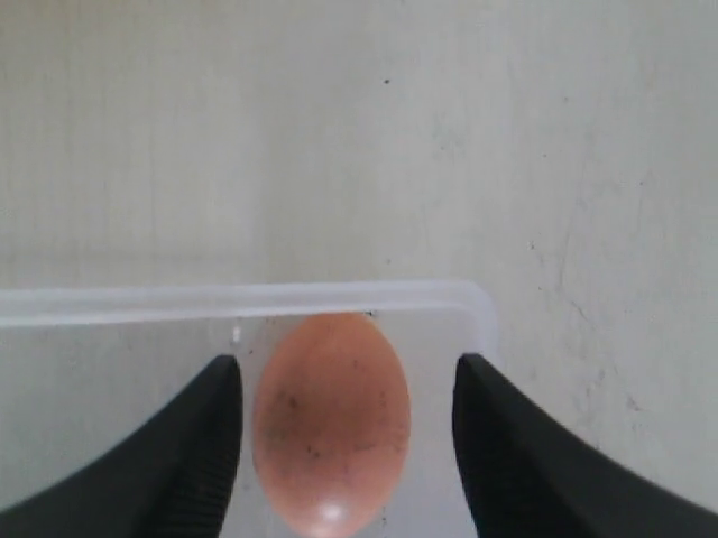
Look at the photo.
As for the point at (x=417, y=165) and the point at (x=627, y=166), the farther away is the point at (x=627, y=166).
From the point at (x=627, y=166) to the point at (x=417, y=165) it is 9.4 centimetres.
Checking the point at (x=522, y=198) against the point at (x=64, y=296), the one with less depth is the point at (x=64, y=296).
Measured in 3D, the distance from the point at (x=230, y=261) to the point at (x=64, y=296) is 4.5 centimetres.
